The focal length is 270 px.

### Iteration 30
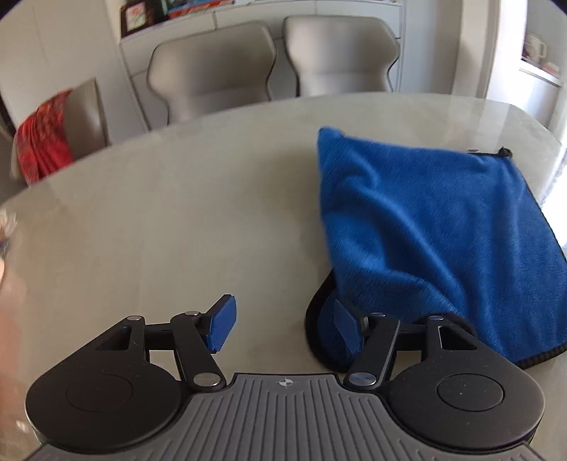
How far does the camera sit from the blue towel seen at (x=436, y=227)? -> The blue towel seen at (x=436, y=227) has a depth from the camera of 20.6 centimeters.
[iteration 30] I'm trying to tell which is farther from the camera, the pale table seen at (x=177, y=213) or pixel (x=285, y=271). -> Out of the pale table seen at (x=177, y=213) and pixel (x=285, y=271), the one further from the camera is the pale table seen at (x=177, y=213).
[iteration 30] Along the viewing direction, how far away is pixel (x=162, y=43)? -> Along the camera's viewing axis, pixel (x=162, y=43) is 66.0 centimeters out.

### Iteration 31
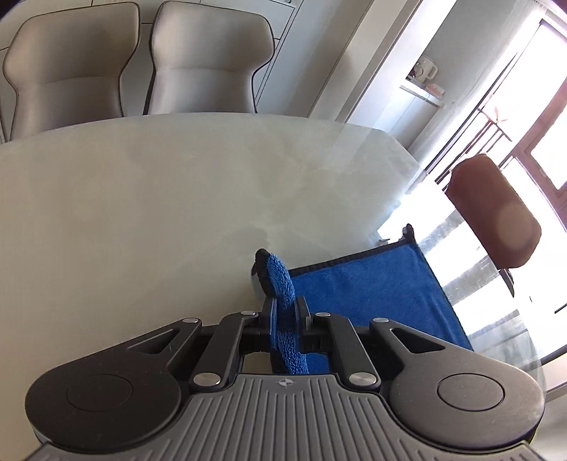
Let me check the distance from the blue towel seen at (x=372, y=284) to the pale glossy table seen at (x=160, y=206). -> The direct distance between the blue towel seen at (x=372, y=284) and the pale glossy table seen at (x=160, y=206) works out to 25.2 centimeters.
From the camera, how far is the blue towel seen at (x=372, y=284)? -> The image puts the blue towel seen at (x=372, y=284) at a depth of 28.7 centimeters.
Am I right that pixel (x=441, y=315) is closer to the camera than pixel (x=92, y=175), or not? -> no
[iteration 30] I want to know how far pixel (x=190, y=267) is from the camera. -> Pixel (x=190, y=267) appears at a camera distance of 23.9 centimeters.
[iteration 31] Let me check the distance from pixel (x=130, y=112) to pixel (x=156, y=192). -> Pixel (x=130, y=112) and pixel (x=156, y=192) are 87.0 centimeters apart.

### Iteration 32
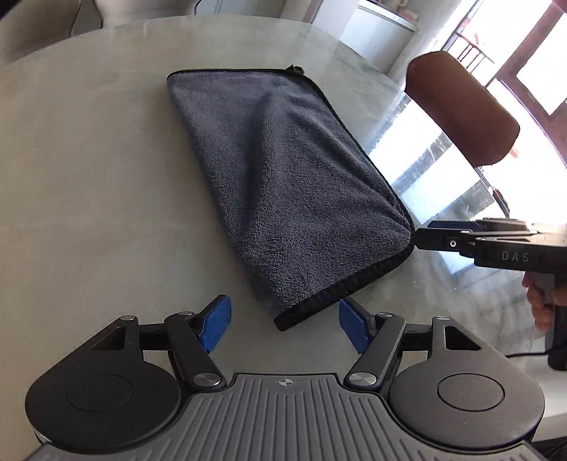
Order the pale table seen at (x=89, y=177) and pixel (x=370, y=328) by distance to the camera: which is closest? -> The pale table seen at (x=89, y=177) and pixel (x=370, y=328) differ in depth, and the closer of them is pixel (x=370, y=328).
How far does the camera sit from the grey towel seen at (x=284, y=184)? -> The grey towel seen at (x=284, y=184) appears at a camera distance of 18.8 centimeters.
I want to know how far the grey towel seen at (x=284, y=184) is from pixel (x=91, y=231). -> The Euclidean distance from the grey towel seen at (x=284, y=184) to pixel (x=91, y=231) measures 14.1 centimeters.
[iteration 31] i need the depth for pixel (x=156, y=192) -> The distance from the camera to pixel (x=156, y=192) is 26.7 centimeters.
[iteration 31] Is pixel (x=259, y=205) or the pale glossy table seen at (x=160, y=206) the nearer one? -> Between pixel (x=259, y=205) and the pale glossy table seen at (x=160, y=206), the lens is nearest to the pale glossy table seen at (x=160, y=206).
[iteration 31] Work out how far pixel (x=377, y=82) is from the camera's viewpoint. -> Pixel (x=377, y=82) sits 109.8 centimeters from the camera.
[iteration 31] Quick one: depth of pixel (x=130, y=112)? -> The depth at pixel (x=130, y=112) is 82.7 centimeters.
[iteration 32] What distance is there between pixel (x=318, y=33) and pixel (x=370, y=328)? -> Between pixel (x=318, y=33) and pixel (x=370, y=328), the distance is 69.0 centimeters.
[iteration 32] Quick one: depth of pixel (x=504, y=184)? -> The distance from the camera to pixel (x=504, y=184) is 156.9 centimeters.
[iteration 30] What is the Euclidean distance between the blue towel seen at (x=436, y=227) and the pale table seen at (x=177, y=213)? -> The blue towel seen at (x=436, y=227) and the pale table seen at (x=177, y=213) are 27.0 centimeters apart.
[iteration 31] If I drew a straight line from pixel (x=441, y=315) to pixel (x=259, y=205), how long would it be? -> distance from pixel (x=441, y=315) to pixel (x=259, y=205) is roughly 28.0 centimeters
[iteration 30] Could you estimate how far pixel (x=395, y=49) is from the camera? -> Looking through the camera, pixel (x=395, y=49) is about 74.8 centimeters away.
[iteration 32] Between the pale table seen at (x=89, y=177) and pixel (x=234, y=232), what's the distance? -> Pixel (x=234, y=232) lies at a distance from the pale table seen at (x=89, y=177) of about 12.3 centimeters.
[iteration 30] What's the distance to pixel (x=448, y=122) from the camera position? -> The distance between the lens and pixel (x=448, y=122) is 36.4 centimeters.
